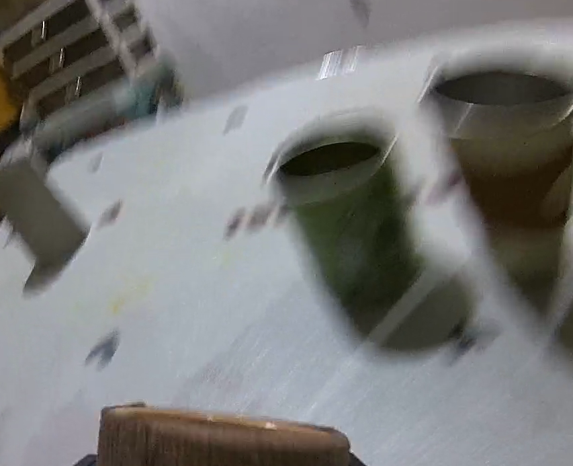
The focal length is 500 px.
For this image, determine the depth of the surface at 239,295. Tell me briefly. 330 millimeters.
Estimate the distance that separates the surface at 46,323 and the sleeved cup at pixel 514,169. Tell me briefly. About 386 millimeters.
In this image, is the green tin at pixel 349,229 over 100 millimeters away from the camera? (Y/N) Y
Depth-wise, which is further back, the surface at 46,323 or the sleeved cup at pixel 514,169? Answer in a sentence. The farther one is the surface at 46,323.
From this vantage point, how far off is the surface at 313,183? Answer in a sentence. That's 285 millimeters.
